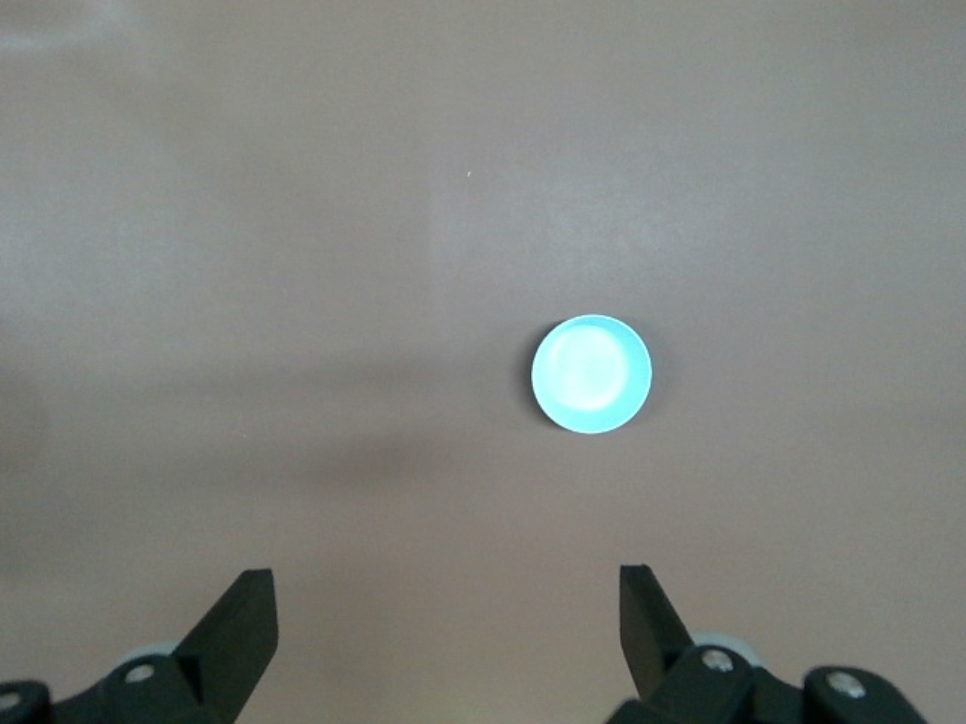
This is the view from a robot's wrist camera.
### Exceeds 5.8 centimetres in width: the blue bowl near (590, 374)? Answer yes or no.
Yes.

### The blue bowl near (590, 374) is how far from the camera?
Its depth is about 24.6 inches.

